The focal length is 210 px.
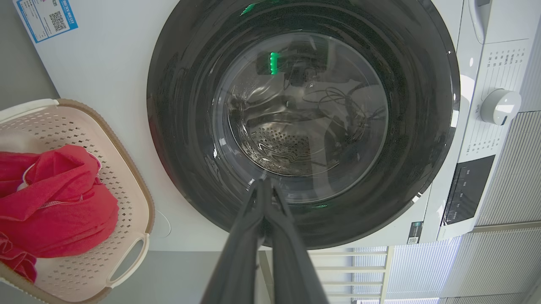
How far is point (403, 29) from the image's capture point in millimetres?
256

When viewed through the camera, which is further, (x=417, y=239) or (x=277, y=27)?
(x=417, y=239)

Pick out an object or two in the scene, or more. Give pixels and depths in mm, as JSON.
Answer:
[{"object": "control dial", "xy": [501, 105], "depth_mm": 281}, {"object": "door", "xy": [177, 126], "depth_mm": 331}]

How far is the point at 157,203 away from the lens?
0.459 m

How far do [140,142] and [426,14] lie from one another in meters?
0.484

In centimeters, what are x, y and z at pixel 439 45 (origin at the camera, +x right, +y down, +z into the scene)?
(21.6, -12.9, 25.4)

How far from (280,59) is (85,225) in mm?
407

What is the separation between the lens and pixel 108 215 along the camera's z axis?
350mm

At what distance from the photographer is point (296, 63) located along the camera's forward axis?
0.321m

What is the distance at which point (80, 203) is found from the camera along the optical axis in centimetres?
30.1

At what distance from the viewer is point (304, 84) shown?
339 millimetres

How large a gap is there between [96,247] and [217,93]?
1.189ft

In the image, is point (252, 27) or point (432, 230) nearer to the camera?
point (252, 27)

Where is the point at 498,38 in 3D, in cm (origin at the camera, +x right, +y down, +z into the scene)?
(30.7, -14.6, 25.8)

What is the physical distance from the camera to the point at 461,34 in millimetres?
260

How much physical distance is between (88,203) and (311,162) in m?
0.374

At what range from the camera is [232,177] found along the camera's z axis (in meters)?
0.390
